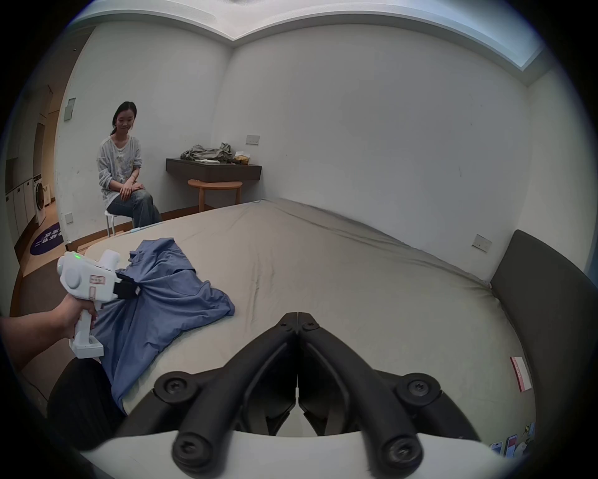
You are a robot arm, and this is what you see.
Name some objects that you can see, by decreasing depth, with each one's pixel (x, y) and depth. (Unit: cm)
white wall socket: [251, 139]; 156.9 cm
dark wooden desk: [186, 170]; 130.0 cm
wooden stool: [202, 186]; 108.6 cm

